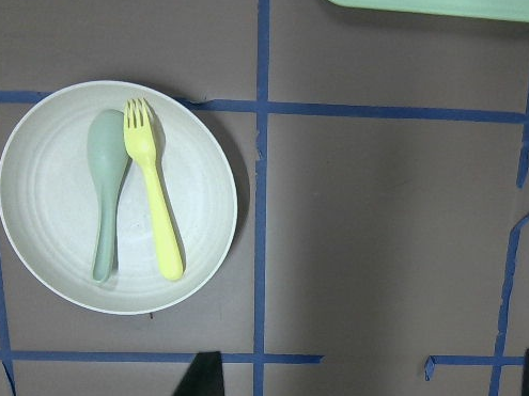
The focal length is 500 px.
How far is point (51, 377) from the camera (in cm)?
48.5
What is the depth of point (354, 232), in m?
0.466
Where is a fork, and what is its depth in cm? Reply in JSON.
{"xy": [138, 135], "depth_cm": 41.3}
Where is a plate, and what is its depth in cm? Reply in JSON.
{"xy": [45, 188], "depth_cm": 43.6}
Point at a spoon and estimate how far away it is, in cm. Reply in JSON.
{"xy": [107, 156], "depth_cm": 42.0}
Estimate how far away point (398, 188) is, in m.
0.458
